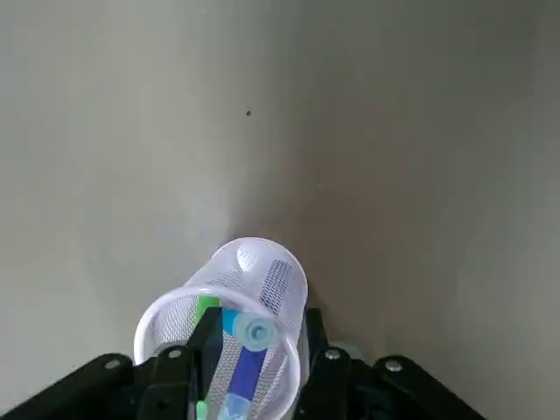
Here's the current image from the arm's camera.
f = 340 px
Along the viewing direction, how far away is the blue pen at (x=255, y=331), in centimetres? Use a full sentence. Along the camera's viewing axis, the blue pen at (x=255, y=331) is 17.3 centimetres out.
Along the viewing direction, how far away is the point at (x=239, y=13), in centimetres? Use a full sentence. Along the camera's viewing axis, the point at (x=239, y=13) is 22.1 centimetres out.
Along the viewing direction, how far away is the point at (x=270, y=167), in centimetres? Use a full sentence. Along the camera's viewing axis, the point at (x=270, y=167) is 24.3 centimetres out.
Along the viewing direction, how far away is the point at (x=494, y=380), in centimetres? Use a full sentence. Along the camera's viewing axis, the point at (x=494, y=380) is 25.7 centimetres out.
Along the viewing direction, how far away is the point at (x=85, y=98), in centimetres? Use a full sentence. Along the camera's viewing axis, the point at (x=85, y=98) is 25.1 centimetres out.
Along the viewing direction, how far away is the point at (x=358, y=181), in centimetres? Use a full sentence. Along the camera's viewing axis, the point at (x=358, y=181) is 23.6 centimetres out.
